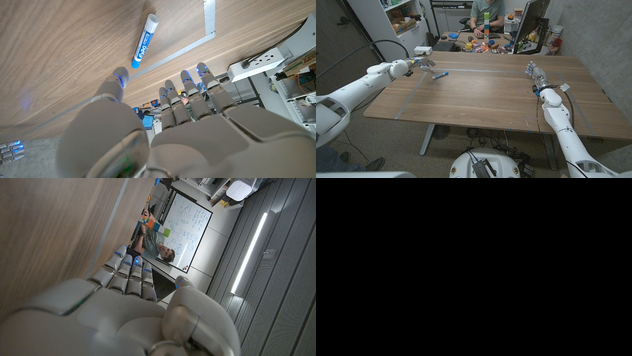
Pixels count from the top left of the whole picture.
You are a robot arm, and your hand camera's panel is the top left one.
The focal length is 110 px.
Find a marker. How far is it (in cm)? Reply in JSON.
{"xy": [143, 41], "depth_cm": 20.3}
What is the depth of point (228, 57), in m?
0.36
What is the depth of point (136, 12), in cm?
16.9
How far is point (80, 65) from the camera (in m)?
0.24
